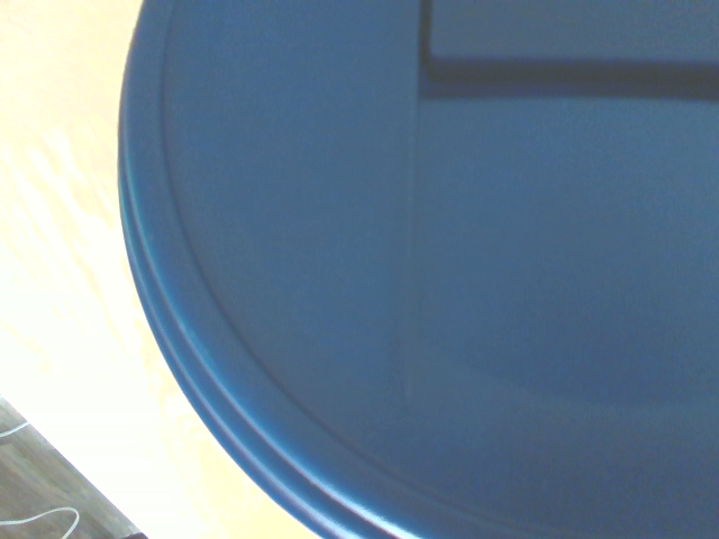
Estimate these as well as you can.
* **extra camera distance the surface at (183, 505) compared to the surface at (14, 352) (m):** 0.211
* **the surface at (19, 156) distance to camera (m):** 0.345
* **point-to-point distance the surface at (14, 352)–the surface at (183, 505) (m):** 0.280
